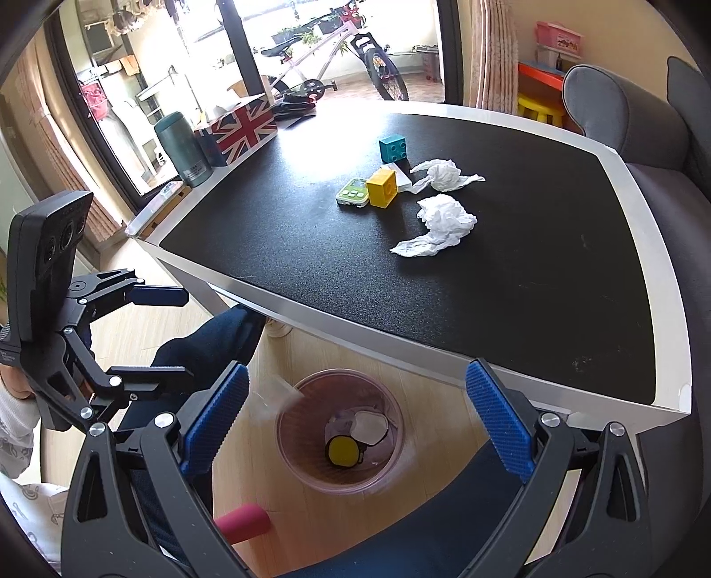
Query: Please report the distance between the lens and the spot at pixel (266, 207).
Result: 33.5 cm
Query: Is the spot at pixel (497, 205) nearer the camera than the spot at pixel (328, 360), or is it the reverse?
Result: the spot at pixel (497, 205)
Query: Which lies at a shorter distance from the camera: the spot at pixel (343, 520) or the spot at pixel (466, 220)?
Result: the spot at pixel (466, 220)
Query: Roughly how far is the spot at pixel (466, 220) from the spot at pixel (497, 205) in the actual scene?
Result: 7.7 cm
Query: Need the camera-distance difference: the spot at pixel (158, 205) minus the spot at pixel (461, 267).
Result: 16.6 cm
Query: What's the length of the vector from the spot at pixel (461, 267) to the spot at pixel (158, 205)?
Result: 49.9 cm
